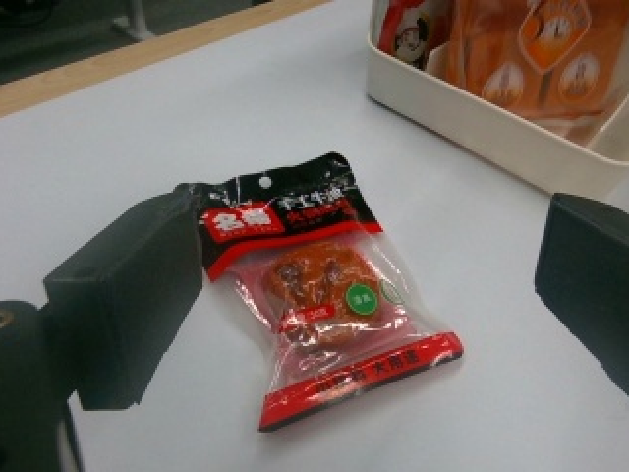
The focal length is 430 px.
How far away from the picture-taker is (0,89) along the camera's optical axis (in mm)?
364

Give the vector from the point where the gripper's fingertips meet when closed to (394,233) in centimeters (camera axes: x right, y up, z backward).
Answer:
(4.1, -0.3, -17.0)

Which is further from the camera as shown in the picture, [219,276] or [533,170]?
[533,170]

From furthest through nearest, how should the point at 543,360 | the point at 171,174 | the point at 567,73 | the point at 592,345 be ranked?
the point at 567,73, the point at 171,174, the point at 543,360, the point at 592,345

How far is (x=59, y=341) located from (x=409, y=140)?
317mm

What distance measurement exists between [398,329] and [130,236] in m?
0.17

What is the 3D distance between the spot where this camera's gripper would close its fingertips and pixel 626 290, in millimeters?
58

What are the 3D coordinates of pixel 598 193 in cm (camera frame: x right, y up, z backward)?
(20.2, 3.0, -28.9)

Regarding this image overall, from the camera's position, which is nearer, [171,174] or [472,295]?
[472,295]

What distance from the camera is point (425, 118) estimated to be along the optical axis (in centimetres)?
34.7

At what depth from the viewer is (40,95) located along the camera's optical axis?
35.8 centimetres

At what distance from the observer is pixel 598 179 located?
0.913 feet

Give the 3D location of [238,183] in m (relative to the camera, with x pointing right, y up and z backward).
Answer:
(-0.047, 0.033, -0.274)

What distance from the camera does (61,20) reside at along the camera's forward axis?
174.3 centimetres

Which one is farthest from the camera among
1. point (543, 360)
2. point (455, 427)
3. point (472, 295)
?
point (472, 295)

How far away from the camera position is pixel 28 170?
0.939ft

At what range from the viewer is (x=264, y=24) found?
18.50 inches

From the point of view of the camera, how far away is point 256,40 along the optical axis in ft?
1.43

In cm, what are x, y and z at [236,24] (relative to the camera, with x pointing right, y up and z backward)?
(-8.3, 22.9, -46.7)

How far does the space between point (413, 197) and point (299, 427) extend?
6.88 inches

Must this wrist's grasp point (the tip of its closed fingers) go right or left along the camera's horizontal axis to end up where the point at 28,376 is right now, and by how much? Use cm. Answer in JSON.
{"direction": "left", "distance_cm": 4.7}

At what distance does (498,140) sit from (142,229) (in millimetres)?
296

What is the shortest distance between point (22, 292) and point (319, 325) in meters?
0.15

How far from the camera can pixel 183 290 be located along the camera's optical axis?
0.289ft

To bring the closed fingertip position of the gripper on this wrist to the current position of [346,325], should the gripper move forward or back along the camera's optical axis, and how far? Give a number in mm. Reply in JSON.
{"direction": "forward", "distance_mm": 102}

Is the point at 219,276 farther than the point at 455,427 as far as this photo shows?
Yes

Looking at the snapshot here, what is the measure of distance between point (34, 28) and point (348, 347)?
2015 mm
